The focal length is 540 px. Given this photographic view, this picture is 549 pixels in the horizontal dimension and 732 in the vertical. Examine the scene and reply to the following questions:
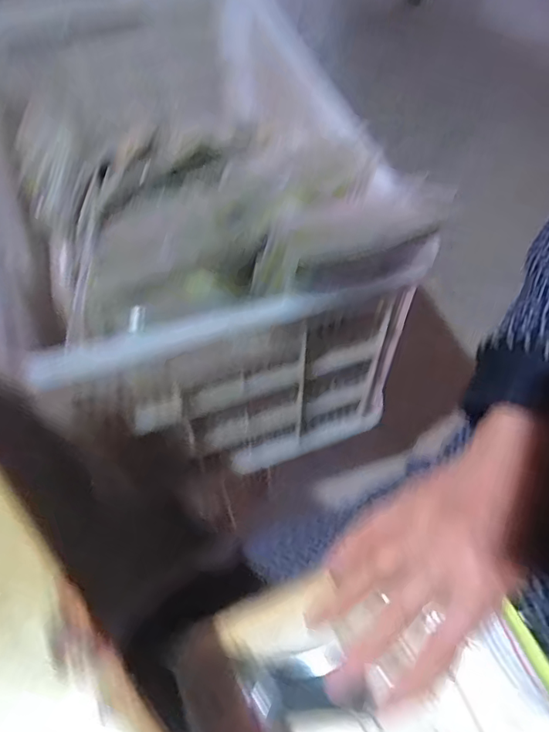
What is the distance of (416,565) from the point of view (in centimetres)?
27.5

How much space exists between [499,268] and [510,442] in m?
1.268

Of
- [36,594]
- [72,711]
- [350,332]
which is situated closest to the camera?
[72,711]

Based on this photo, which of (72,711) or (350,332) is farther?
(350,332)

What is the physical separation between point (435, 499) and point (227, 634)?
0.155 m

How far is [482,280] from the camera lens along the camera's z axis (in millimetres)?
1445

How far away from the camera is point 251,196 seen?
523mm

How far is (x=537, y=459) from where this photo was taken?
279 millimetres

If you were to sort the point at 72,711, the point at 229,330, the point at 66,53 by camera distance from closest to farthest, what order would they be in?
the point at 72,711, the point at 229,330, the point at 66,53

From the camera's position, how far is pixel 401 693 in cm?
28.4

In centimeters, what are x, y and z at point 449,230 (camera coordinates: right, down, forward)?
(44.9, -34.3, 136.2)

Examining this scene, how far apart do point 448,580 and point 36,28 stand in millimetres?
866

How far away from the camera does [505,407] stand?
297mm

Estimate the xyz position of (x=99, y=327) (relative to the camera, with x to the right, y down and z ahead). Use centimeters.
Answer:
(-17.8, -3.8, 56.9)

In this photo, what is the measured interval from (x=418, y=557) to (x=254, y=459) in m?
0.454

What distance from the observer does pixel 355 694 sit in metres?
0.288

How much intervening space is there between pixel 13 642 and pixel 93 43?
0.819 metres

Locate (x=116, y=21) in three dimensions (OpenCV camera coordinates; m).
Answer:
(-0.220, -0.487, 0.800)

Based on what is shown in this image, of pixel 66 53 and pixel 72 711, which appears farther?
pixel 66 53

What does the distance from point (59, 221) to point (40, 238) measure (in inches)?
2.36

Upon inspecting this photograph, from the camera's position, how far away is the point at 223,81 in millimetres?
831

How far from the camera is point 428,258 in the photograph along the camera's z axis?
1.592ft

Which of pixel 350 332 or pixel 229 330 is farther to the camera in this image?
pixel 350 332
